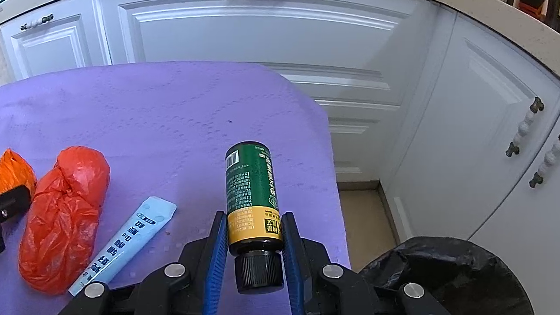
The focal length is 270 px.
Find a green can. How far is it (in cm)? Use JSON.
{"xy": [255, 239], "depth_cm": 10.3}
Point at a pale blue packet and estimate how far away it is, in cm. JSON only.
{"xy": [157, 210], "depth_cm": 15.9}
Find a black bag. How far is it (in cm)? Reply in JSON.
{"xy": [467, 279], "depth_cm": 20.1}
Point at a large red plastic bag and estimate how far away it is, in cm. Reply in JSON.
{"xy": [55, 249], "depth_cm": 10.7}
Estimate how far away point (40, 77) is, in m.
0.314
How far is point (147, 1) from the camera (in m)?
0.479
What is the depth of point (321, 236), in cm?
15.1
